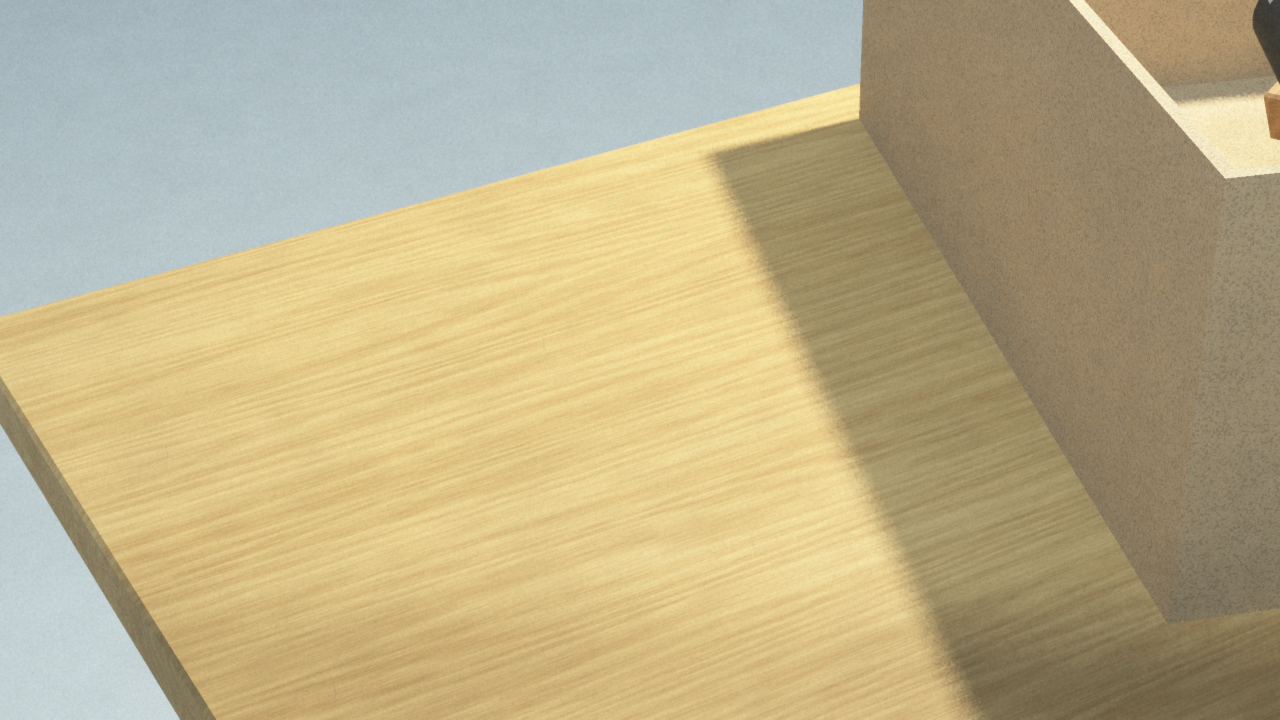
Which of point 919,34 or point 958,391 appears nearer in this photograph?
point 958,391

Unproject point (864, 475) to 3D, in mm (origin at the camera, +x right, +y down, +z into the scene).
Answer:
(84, 43, 861)

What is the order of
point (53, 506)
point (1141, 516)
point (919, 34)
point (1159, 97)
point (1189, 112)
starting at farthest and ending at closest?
point (1189, 112)
point (919, 34)
point (53, 506)
point (1141, 516)
point (1159, 97)

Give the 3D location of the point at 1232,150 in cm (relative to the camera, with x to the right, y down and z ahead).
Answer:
(27.6, -9.8, 107.5)

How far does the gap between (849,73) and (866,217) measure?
1.687m

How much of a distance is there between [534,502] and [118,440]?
0.169 meters

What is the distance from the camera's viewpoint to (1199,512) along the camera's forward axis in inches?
29.93

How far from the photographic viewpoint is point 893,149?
3.484 ft

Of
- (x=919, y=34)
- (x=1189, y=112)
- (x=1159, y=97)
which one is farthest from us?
(x=1189, y=112)

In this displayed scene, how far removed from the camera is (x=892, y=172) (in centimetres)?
106.8

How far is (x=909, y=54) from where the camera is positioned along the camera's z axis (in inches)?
40.07

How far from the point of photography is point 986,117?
0.918 metres

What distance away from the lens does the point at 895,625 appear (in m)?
0.785

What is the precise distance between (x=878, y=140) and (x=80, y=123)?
1710 mm

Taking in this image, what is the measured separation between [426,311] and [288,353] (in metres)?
0.063

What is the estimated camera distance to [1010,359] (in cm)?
92.3

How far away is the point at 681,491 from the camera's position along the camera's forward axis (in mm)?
855

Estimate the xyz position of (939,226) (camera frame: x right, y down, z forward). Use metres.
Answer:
(0.130, -0.058, 1.001)

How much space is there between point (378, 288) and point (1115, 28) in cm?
38.6

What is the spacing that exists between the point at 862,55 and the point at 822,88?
1572 mm

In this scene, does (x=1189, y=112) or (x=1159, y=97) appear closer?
(x=1159, y=97)

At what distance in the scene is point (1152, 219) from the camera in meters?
0.755

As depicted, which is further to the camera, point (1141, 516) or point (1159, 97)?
point (1141, 516)
